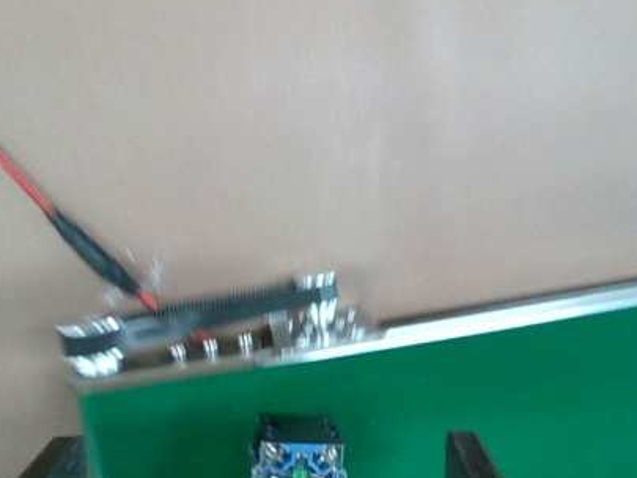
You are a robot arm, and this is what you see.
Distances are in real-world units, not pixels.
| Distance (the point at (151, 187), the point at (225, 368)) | 4.2 inches. |
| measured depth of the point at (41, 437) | 12.5 inches. |
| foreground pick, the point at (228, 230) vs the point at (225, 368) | The point at (225, 368). |
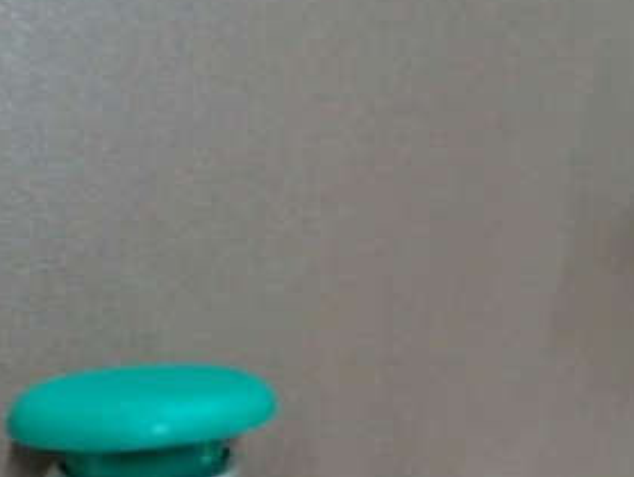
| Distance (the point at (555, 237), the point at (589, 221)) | 0.3 inches. |
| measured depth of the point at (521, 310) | 6.8 inches. |
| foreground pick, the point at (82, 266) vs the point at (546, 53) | The point at (82, 266). |
